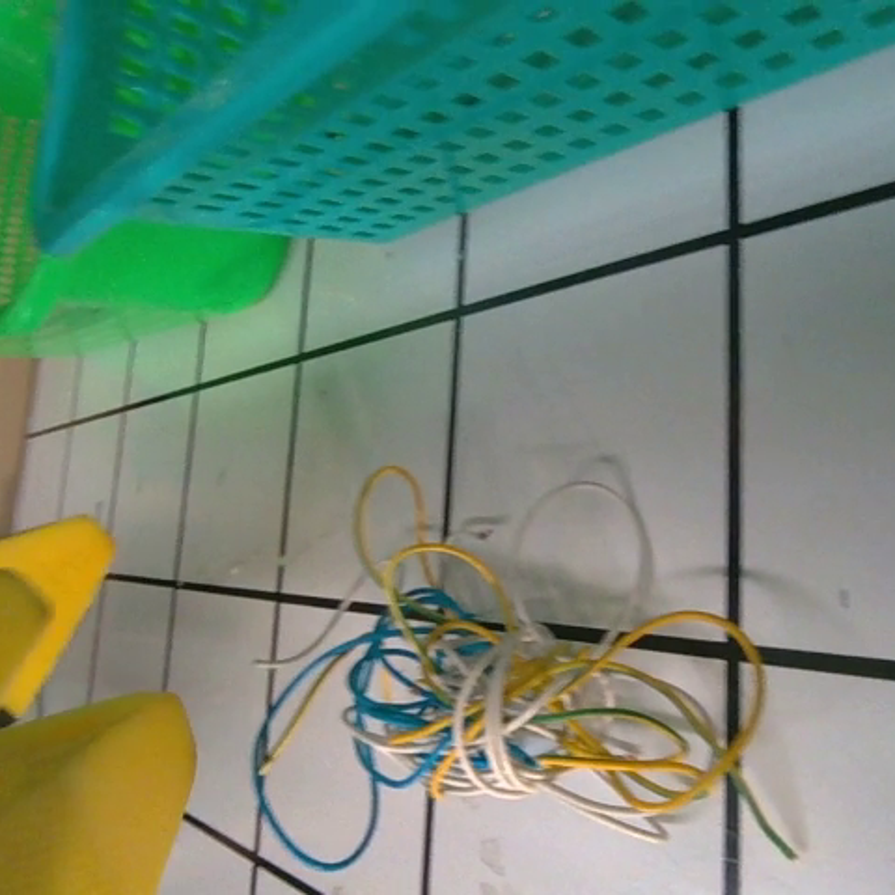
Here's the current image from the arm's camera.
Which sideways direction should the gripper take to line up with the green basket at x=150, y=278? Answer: Left
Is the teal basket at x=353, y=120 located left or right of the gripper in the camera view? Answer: Left
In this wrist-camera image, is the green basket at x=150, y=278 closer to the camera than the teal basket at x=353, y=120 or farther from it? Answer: Farther
